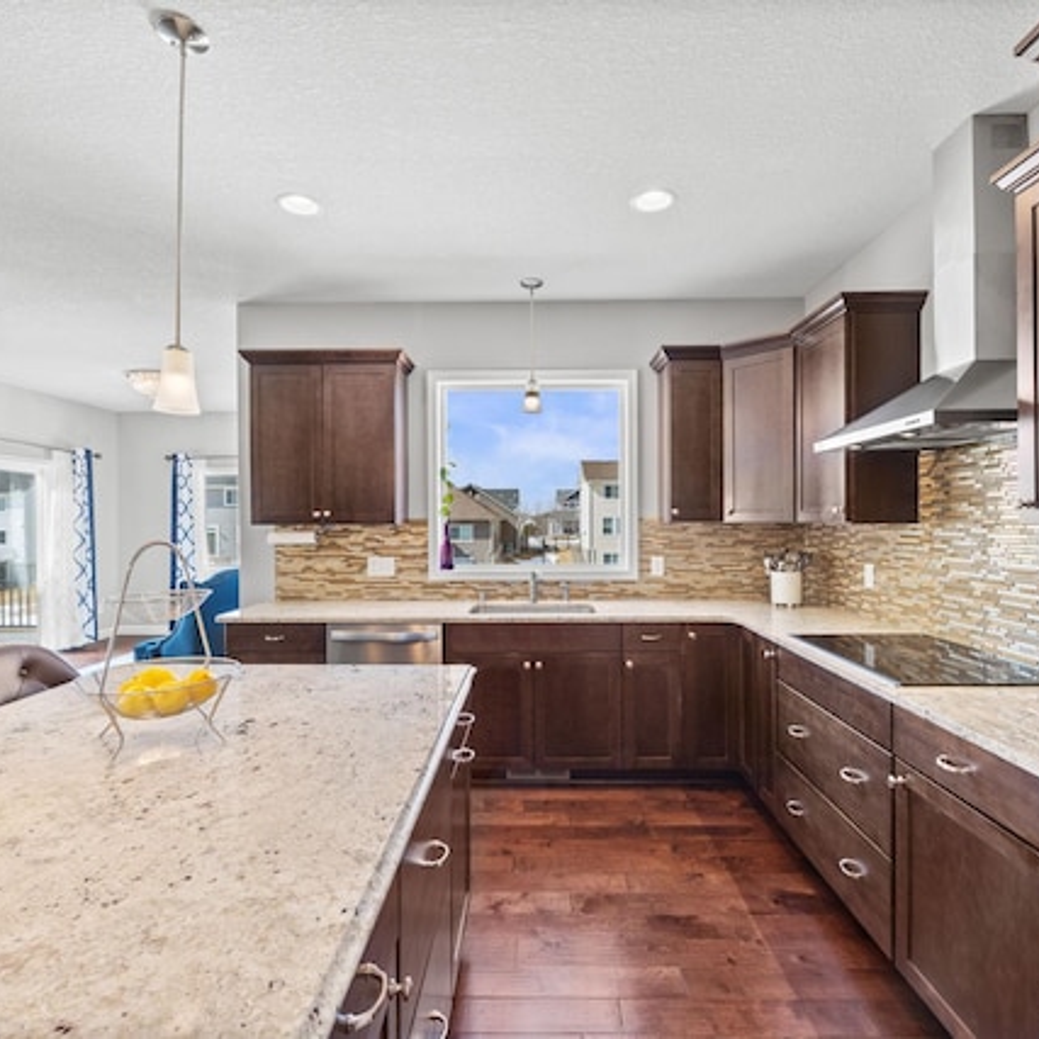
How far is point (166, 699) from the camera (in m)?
1.362
